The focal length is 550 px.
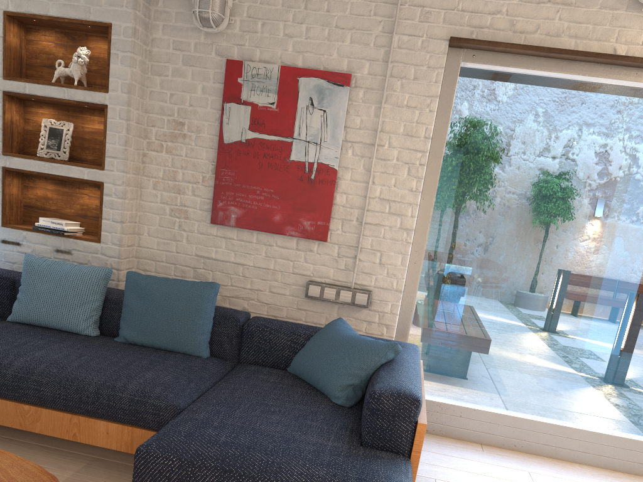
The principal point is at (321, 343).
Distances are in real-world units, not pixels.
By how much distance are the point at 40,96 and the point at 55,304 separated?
1.30 metres

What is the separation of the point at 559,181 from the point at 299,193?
152 centimetres

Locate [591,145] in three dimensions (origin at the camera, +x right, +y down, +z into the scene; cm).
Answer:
(153, -112, 310)

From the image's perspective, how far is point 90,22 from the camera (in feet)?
10.3

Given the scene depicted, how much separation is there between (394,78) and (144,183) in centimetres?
165

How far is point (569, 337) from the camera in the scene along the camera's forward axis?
11.0 ft

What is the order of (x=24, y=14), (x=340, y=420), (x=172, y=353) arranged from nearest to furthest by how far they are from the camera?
1. (x=340, y=420)
2. (x=172, y=353)
3. (x=24, y=14)

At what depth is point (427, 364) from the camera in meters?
3.52

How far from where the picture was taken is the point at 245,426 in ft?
7.19

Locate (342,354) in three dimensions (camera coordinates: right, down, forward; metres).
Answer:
(0.10, 0.06, 2.69)

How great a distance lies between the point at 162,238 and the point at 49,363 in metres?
1.26

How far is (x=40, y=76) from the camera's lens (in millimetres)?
3427

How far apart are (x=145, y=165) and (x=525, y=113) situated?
2.30m

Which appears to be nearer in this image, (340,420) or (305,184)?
(340,420)

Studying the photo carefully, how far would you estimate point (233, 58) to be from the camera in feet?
10.6

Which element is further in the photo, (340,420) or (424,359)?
(424,359)

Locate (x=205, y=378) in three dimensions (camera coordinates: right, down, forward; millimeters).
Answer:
(-586, 178, 2771)

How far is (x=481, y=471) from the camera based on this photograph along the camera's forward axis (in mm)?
3112

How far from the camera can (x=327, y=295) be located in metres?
3.35

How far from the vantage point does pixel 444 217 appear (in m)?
3.31

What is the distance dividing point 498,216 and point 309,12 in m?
1.60

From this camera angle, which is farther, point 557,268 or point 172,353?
point 557,268

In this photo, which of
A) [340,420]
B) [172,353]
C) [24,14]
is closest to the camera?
[340,420]
